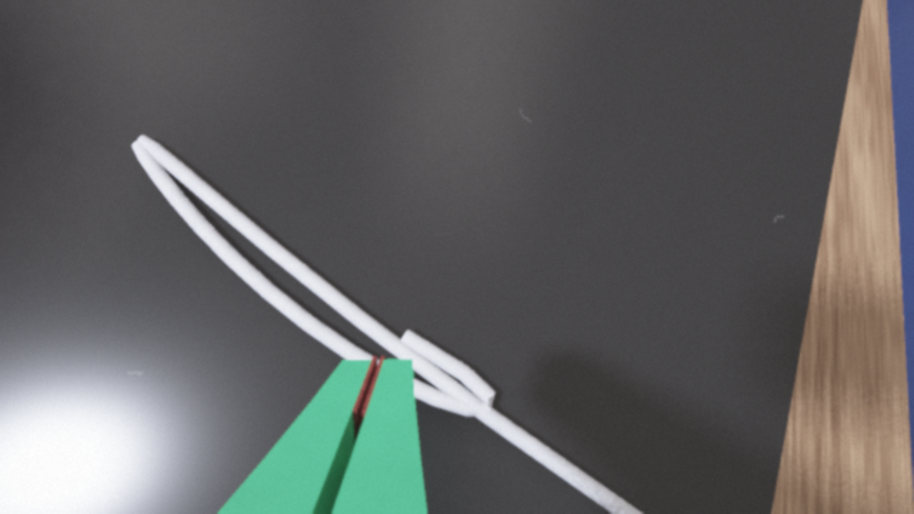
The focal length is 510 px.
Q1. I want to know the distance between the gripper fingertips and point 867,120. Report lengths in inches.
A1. 9.4 in

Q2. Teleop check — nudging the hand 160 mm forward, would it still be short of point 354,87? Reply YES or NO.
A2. NO

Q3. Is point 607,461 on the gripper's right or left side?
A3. Right

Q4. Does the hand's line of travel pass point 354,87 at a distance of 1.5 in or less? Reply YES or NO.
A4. NO

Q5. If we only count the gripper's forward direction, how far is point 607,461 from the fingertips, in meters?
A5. 0.051 m

